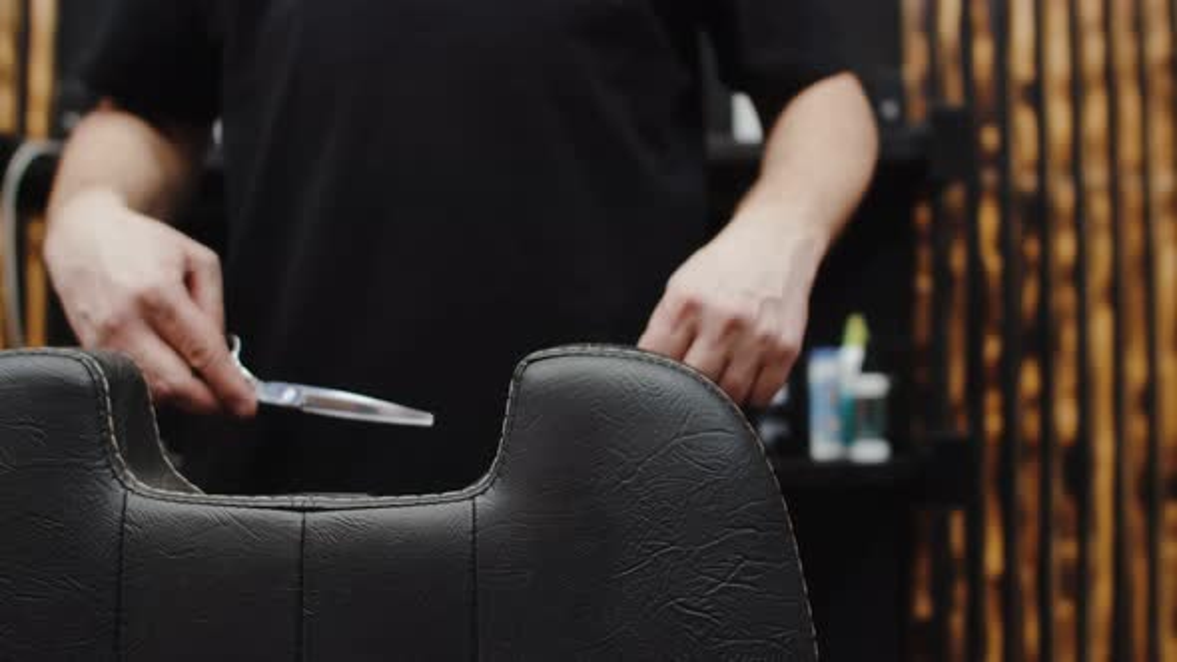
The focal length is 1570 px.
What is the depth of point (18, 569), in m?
0.807
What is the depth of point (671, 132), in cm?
112.4
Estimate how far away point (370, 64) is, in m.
1.063
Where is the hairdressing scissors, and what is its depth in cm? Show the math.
Pixel: (328, 399)
Edge pixels: (234, 361), (431, 425)
Apparent size = sqrt((431 - 234)**2 + (425 - 361)**2) = 207 px
True size ~ 13.0 cm
Distance from the camera = focal length * true size / apparent size = 1570 * 13.0 / 207 = 98.6 cm
